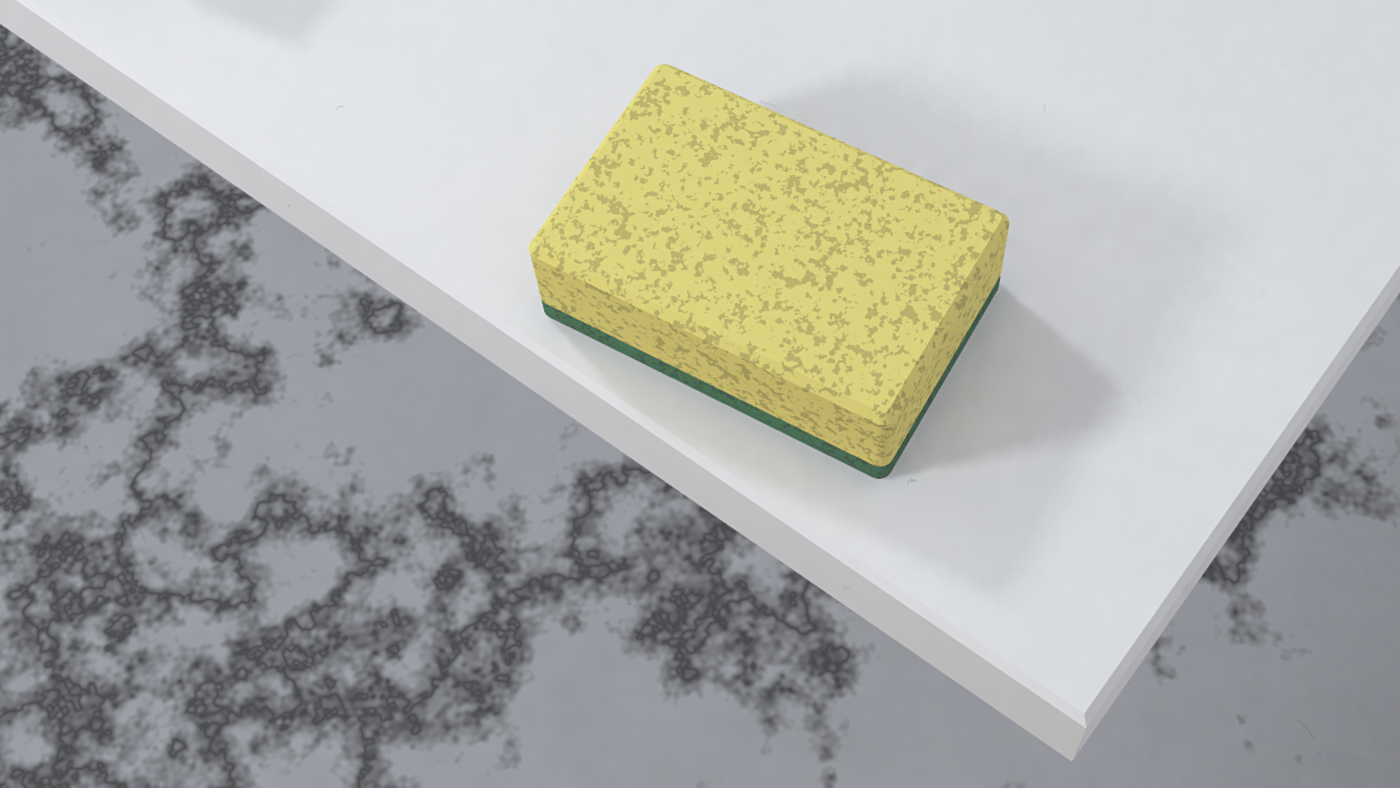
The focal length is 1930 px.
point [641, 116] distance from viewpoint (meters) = 0.468
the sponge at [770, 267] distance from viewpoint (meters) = 0.447
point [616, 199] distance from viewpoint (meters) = 0.457
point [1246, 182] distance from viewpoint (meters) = 0.488
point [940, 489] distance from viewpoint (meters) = 0.454
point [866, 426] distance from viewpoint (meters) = 0.433
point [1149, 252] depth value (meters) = 0.480
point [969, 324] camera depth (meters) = 0.462
